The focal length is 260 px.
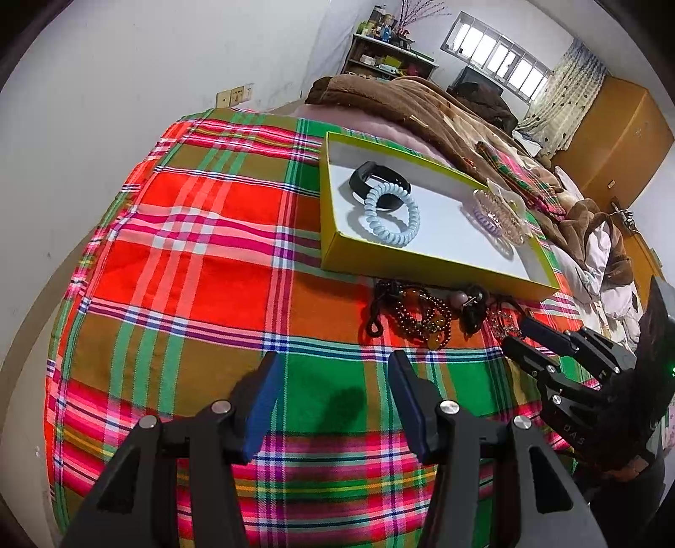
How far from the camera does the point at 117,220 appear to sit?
136 millimetres

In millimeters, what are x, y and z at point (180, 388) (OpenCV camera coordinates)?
(-76, 49, 107)

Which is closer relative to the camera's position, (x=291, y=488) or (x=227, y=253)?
(x=291, y=488)

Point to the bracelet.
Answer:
(416, 312)

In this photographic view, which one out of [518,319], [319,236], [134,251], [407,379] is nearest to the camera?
[407,379]

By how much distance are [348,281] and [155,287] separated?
4.86 inches

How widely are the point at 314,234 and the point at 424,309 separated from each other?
9.6 centimetres

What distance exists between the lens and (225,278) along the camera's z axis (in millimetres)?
144

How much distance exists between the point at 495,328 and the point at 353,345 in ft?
0.438

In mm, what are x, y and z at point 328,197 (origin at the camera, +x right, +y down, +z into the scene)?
(-4, -66, 174)

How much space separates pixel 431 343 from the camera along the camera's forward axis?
16.5cm

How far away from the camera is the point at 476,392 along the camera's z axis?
6.10 inches

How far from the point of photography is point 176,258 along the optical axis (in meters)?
0.139

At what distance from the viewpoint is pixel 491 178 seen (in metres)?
0.516

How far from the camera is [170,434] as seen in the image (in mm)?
62

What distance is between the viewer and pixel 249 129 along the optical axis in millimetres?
243

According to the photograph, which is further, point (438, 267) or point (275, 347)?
point (438, 267)

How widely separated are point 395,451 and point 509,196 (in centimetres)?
31.5
